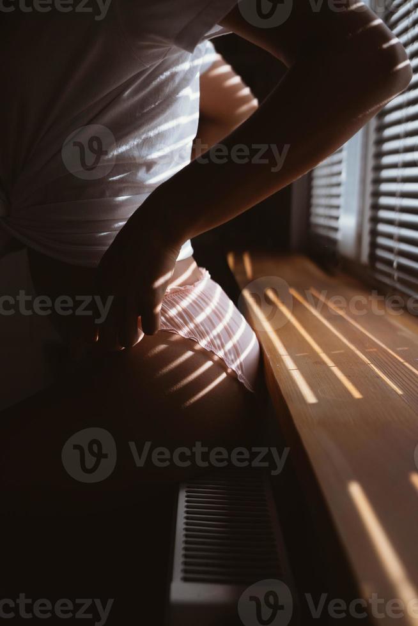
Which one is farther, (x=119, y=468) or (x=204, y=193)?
(x=119, y=468)

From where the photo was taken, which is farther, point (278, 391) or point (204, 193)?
point (278, 391)

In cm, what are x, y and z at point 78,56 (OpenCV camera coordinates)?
(-16, -32, 70)

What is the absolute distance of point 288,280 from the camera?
169 cm

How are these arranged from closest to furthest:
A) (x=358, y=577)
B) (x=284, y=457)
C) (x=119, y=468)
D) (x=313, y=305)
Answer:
(x=358, y=577) < (x=119, y=468) < (x=284, y=457) < (x=313, y=305)

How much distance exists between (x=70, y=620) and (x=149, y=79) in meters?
0.73

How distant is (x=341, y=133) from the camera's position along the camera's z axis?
58 centimetres

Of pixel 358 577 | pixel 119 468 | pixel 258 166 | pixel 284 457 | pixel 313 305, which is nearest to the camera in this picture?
pixel 358 577

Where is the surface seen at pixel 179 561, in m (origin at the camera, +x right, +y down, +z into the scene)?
(-0.03, 0.29, 0.65)

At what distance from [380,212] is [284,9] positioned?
105 cm

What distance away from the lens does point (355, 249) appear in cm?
171

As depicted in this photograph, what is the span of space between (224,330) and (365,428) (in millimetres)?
305

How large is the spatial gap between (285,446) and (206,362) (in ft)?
1.11

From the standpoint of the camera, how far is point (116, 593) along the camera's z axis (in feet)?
2.54

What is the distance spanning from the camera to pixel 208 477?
810mm

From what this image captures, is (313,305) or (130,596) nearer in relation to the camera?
(130,596)

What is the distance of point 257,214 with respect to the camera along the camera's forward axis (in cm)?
262

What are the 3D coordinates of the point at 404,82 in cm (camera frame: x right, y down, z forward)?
(20, -24, 58)

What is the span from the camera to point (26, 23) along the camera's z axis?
28.0 inches

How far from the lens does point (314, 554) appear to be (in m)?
0.90

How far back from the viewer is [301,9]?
0.55 metres

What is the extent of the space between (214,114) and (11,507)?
1.06 m

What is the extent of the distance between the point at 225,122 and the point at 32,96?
76 cm
